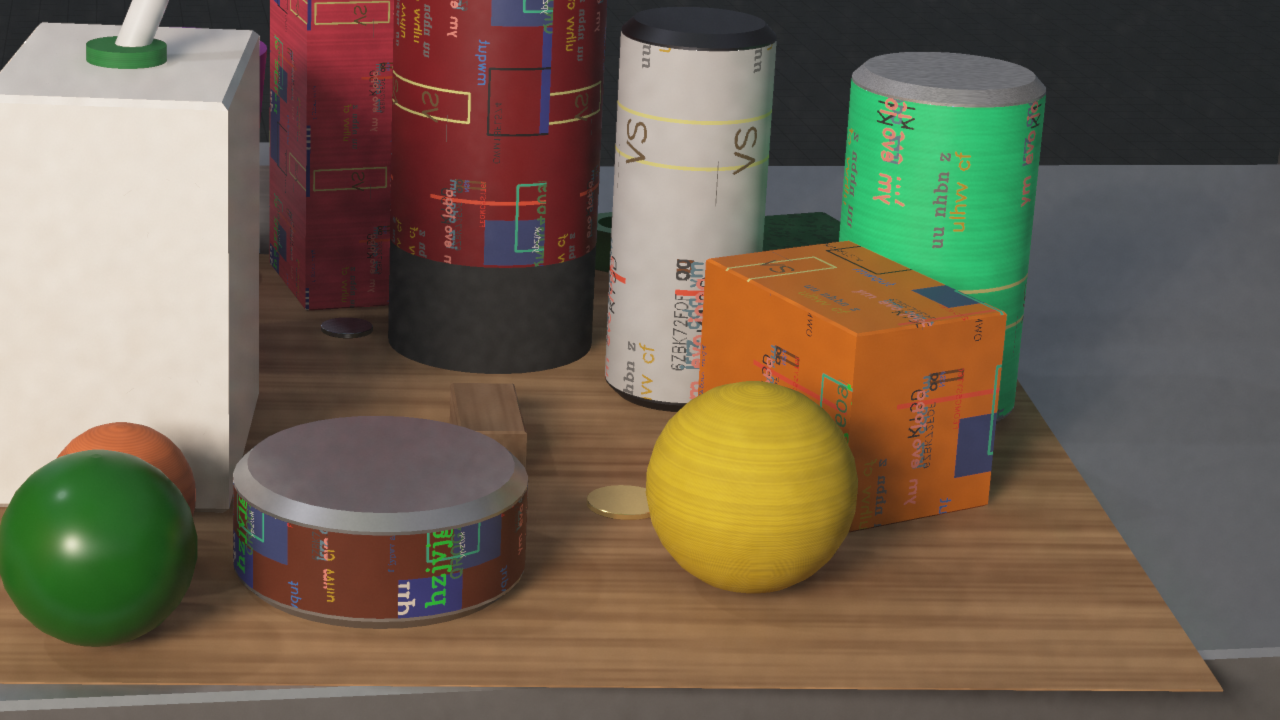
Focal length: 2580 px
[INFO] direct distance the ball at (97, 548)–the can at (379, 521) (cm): 7.9
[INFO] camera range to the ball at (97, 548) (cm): 67.3
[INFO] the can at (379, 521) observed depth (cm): 70.9
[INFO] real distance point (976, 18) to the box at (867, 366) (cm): 444.0
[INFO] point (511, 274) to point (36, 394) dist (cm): 19.9
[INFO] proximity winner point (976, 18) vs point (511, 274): point (511, 274)
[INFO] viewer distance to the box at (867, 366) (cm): 78.7
